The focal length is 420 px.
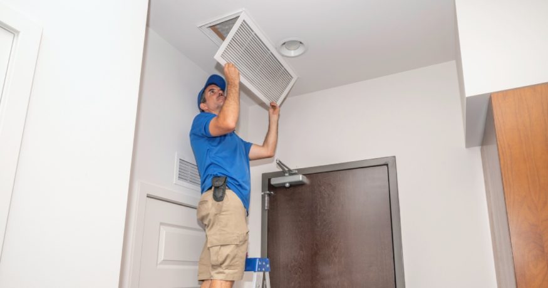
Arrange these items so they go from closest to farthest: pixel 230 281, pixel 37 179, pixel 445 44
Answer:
pixel 37 179 < pixel 230 281 < pixel 445 44

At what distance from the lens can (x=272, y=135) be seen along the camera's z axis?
266 cm

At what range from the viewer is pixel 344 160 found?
2.68 meters

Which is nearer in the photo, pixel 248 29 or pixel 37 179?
pixel 37 179

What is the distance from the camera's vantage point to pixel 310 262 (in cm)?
258

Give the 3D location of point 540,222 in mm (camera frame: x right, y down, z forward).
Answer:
(887, 260, 1387)

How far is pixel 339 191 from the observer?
8.64ft

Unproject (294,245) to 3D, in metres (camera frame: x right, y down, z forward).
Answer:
(0.13, 0.64, 2.66)

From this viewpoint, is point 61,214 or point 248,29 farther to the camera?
point 248,29

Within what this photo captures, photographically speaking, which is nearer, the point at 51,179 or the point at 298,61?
the point at 51,179

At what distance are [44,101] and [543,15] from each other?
5.89 feet

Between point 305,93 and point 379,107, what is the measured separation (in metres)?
0.55

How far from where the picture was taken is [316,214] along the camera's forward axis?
2.65m

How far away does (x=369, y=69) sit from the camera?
8.66 feet

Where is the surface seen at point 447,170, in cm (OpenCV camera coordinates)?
(98, 15, 237)

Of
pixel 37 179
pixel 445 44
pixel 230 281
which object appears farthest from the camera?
pixel 445 44

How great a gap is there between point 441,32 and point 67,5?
1.83 meters

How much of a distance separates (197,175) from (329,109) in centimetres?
100

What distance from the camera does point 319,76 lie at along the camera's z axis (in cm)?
273

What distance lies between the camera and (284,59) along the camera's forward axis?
99.0 inches

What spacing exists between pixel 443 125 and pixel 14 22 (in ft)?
7.12

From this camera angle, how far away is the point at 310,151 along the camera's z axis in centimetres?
281

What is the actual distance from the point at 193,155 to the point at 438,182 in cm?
143
